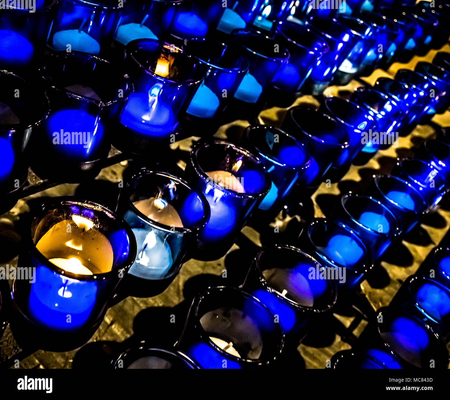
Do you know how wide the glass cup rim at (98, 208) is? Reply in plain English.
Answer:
Around 6.1 centimetres, I'd say.
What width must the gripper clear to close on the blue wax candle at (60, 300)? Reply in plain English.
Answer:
Around 3.5 centimetres across.
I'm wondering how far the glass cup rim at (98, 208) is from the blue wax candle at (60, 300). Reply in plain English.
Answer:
Close to 6.2 centimetres.
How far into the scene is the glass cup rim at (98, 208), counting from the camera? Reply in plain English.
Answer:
Approximately 40.8 centimetres.
